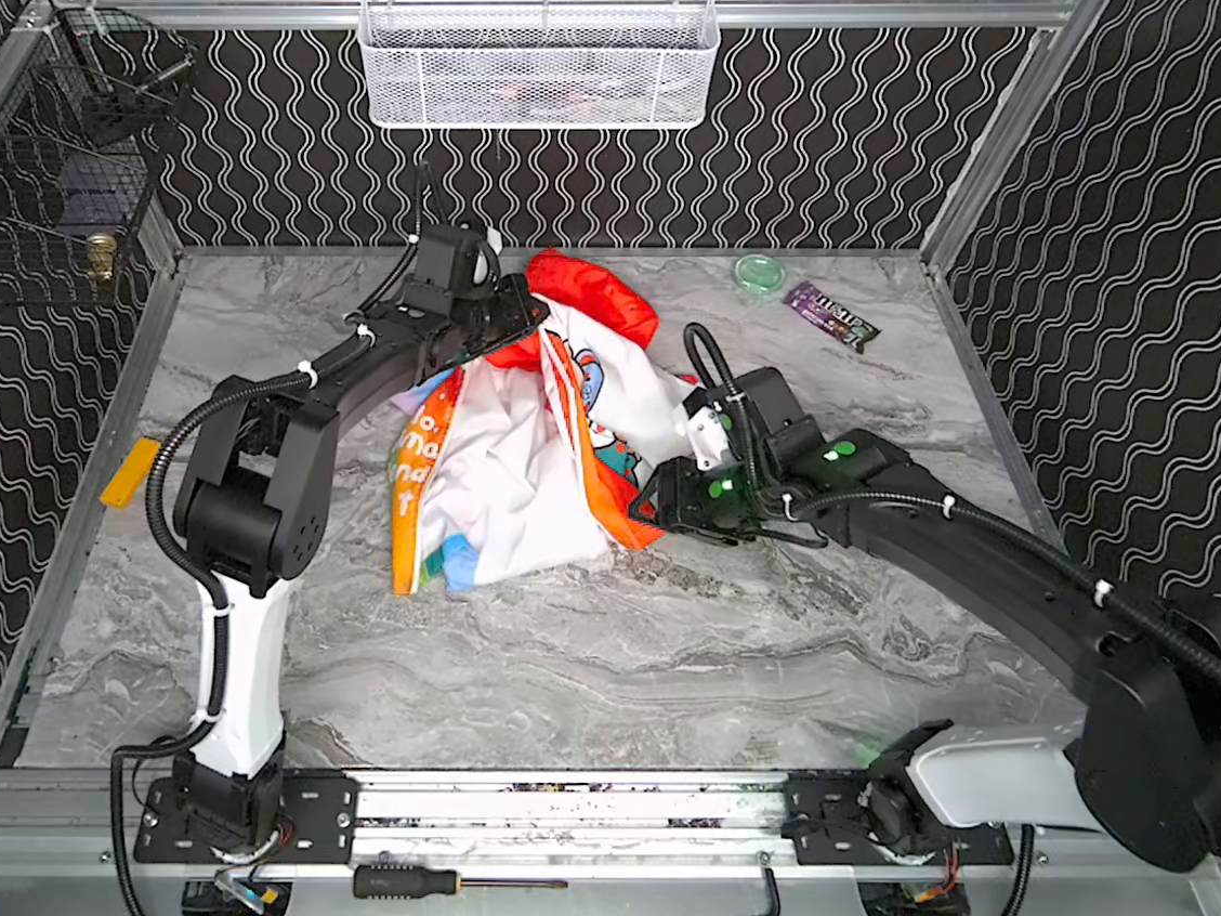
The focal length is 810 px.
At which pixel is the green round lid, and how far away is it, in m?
(763, 278), 1.180 m
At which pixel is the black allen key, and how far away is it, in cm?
(772, 879), 72.2 cm
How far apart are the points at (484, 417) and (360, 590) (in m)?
0.24
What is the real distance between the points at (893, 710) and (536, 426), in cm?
47.5
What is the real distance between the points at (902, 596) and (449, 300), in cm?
59.8
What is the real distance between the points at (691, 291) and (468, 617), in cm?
57.5
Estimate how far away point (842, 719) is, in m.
0.82
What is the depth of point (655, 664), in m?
0.85
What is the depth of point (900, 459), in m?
0.60
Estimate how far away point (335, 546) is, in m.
0.93
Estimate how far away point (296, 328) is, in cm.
113.8
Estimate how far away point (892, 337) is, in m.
1.12
